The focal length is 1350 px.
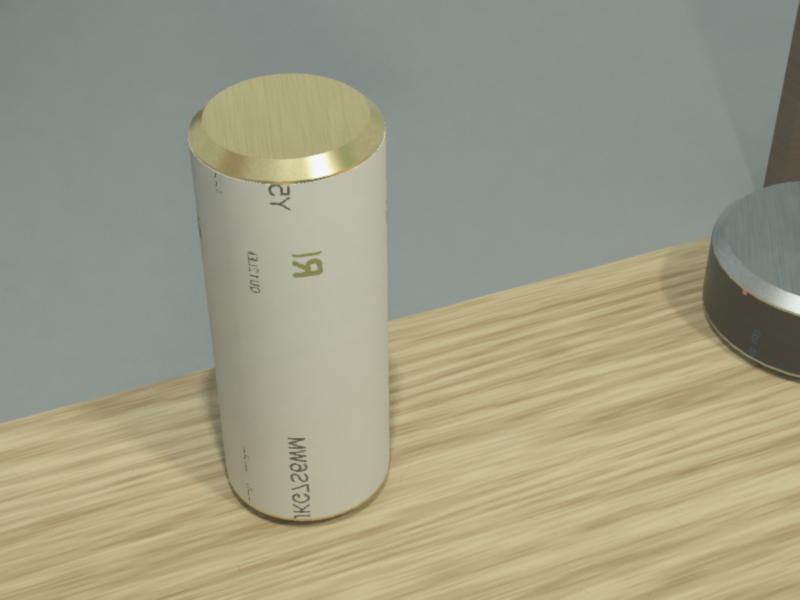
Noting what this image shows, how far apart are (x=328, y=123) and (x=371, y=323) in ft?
0.20

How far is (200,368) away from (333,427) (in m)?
1.14

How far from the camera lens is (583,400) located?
47.1 centimetres

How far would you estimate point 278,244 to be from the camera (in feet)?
1.17

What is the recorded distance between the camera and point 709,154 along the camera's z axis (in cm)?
186.8

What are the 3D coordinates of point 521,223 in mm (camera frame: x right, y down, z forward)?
(156, -98, 1740)

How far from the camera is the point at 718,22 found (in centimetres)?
218.0

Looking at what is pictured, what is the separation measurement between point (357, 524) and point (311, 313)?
87 mm

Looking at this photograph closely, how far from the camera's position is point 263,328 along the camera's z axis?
375 millimetres

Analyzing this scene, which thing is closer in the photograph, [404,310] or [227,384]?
[227,384]

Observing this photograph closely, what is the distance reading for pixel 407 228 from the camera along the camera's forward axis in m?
1.73

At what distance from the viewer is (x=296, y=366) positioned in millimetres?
382

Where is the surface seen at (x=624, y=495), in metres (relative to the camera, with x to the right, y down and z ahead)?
(0.072, 0.063, 0.435)

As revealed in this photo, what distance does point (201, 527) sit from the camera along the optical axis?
0.42 meters

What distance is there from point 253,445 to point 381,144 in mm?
105

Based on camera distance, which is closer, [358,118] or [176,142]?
[358,118]

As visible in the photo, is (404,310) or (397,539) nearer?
(397,539)
